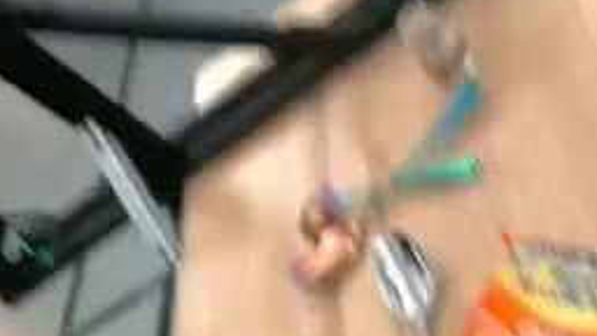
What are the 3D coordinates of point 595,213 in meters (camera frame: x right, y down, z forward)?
(0.183, 0.027, 0.440)

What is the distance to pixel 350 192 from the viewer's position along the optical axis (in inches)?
25.30

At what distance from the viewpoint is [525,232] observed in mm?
473

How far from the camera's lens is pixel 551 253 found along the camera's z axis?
0.406 m

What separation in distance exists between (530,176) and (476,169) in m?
0.051

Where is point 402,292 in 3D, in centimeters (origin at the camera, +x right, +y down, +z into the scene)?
(7.0, 8.3, 49.7)

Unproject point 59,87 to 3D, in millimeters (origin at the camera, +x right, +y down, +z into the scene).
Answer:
(-203, -68, 735)

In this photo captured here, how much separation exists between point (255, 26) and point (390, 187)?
207 mm

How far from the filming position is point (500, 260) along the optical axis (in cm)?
47.5

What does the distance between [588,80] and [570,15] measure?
84 mm

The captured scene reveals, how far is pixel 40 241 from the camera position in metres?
0.906

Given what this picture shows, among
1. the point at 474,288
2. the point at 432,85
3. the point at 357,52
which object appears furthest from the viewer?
the point at 357,52

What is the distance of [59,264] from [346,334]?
0.469m

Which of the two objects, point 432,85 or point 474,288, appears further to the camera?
point 432,85

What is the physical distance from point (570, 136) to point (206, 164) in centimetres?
42.9

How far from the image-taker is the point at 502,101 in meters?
0.573

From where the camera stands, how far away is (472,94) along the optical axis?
1.946 feet

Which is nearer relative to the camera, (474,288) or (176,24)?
(474,288)

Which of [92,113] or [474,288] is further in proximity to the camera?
[92,113]

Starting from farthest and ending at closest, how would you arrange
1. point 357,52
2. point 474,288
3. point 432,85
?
point 357,52, point 432,85, point 474,288

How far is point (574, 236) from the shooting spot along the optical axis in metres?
0.441

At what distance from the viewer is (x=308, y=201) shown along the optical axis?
0.667m

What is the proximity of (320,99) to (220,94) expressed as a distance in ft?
0.384
